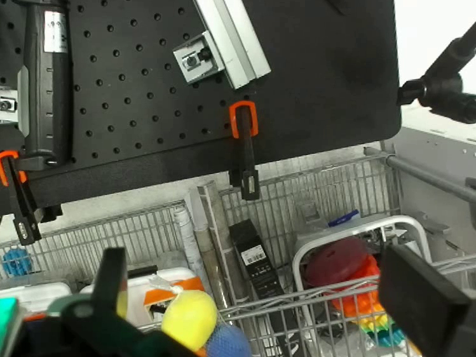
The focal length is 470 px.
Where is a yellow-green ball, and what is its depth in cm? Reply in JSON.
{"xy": [190, 314], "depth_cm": 58.4}
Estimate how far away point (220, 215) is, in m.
1.16
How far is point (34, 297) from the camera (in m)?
1.10
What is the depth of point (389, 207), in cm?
127.3
